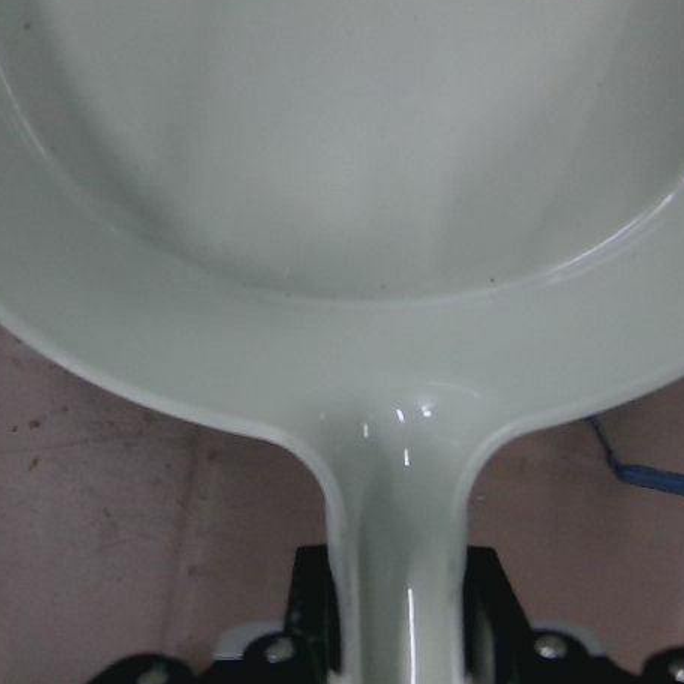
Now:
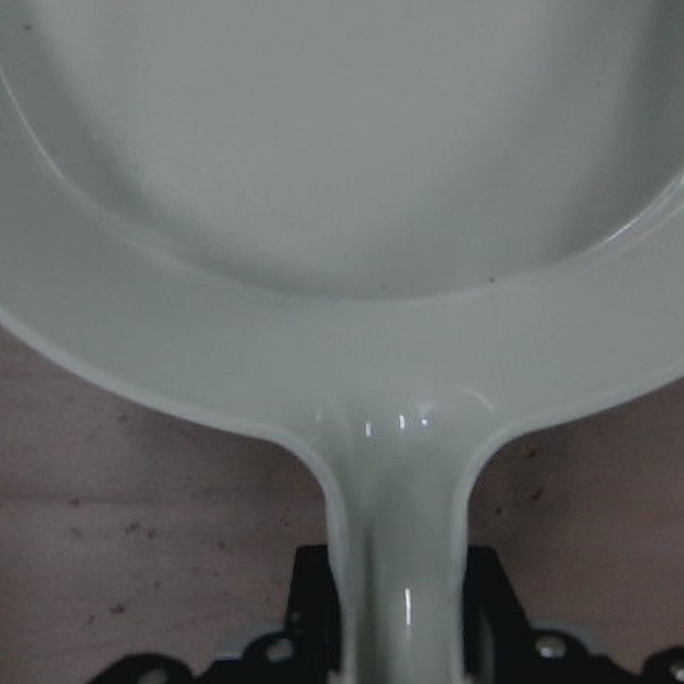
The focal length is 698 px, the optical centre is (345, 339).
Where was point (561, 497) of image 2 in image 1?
hidden
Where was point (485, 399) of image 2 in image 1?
moved
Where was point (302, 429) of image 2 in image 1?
moved
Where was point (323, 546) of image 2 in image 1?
on the gripper
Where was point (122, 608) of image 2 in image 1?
[37, 423]
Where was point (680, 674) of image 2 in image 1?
on the gripper
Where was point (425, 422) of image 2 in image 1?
moved
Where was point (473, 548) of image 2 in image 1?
on the gripper
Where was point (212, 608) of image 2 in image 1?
[99, 433]
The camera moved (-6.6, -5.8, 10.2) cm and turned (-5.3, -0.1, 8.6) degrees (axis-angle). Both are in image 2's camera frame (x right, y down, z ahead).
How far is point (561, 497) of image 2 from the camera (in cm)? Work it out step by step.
Match in image 1: hidden, so can't triangulate
Estimated depth ~ 22.1 cm
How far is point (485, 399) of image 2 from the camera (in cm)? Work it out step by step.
Match in image 1: it moved, so can't triangulate
Estimated depth ~ 15.3 cm
